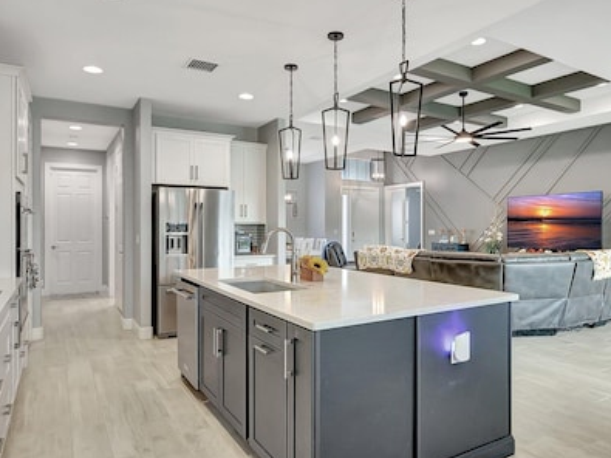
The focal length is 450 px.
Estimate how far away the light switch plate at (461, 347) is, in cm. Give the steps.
Edges: (460, 333), (460, 364)
Physical span ~ 15.1 cm
Span in pixels = 364 - 333 = 31 px
Depth = focal length * physical span / span in pixels = 450 * 15.1 / 31 = 219.2 cm
